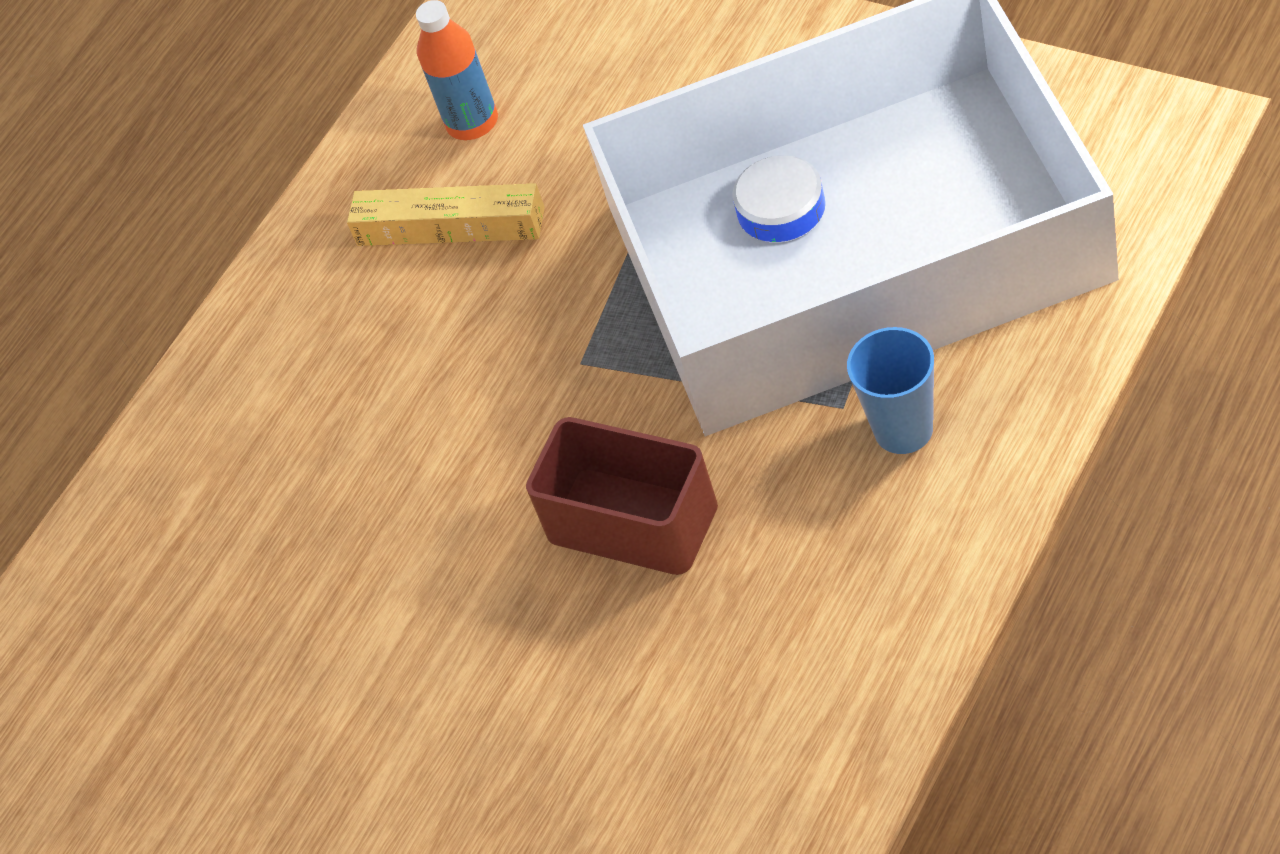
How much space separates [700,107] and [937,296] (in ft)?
1.04

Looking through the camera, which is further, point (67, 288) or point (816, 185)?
point (67, 288)

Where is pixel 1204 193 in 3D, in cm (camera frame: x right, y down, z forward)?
(51.8, -21.4, 224.9)

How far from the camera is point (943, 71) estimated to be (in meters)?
2.37

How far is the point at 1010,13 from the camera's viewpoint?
3365mm

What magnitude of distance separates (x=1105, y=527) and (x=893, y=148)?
27.94 inches

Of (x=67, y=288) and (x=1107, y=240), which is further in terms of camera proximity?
(x=67, y=288)

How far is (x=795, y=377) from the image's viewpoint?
7.144 ft

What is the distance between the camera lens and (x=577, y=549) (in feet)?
7.08

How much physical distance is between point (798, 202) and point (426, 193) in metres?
0.37

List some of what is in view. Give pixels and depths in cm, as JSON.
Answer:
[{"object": "bottle", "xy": [454, 74], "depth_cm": 239.8}, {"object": "can", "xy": [779, 199], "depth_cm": 229.6}]

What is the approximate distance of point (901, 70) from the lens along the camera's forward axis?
2351 mm

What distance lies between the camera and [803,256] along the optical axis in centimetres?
229.6

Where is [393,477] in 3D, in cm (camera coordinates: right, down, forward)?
(-22.6, 4.6, 224.6)

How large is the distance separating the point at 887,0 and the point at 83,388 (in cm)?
123.1

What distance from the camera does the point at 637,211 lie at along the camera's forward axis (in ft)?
7.78

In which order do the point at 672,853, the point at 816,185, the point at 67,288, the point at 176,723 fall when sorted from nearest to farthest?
the point at 672,853 → the point at 176,723 → the point at 816,185 → the point at 67,288

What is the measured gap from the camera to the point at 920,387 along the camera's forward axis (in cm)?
206.5
